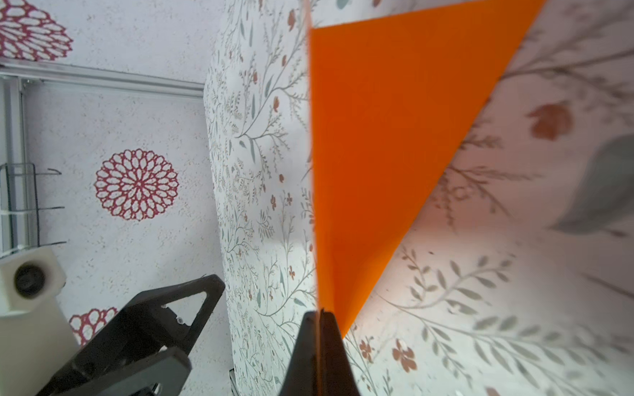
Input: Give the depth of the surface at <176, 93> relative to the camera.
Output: 66.6 centimetres
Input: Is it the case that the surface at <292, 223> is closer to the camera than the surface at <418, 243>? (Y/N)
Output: N
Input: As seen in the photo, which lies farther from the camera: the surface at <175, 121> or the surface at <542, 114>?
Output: The surface at <175, 121>
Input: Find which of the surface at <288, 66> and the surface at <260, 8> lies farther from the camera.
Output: The surface at <260, 8>
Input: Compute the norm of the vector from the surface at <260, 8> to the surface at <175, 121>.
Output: 51.7 centimetres
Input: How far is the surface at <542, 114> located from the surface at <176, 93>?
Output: 78.8 centimetres
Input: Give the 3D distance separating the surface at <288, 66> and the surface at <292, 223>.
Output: 14.4 centimetres
